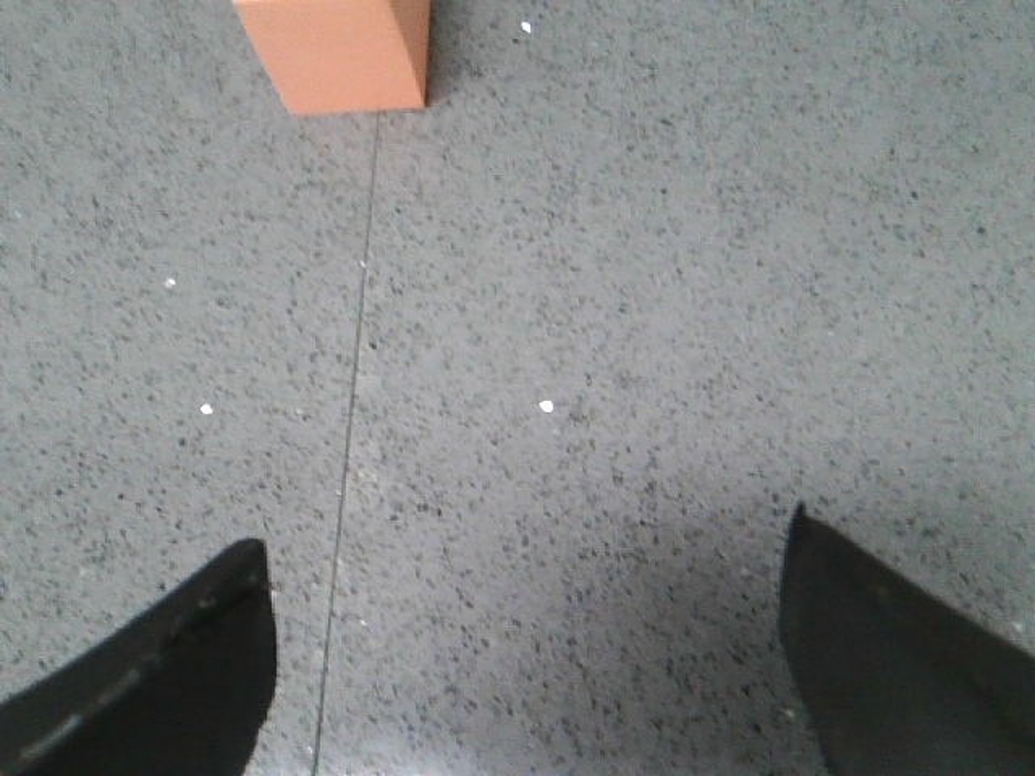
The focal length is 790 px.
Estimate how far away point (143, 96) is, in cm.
36.5
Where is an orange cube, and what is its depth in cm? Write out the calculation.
Location: (335, 55)
Edge pixels: (261, 57), (426, 57)
Size in the image = 426 − 261 = 165 px
True size ≈ 6.7 cm
Distance from the camera = focal length × true size ÷ size in the image = 790 × 6.7 ÷ 165 = 32.1 cm
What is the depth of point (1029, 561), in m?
0.258
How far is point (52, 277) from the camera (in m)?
0.331
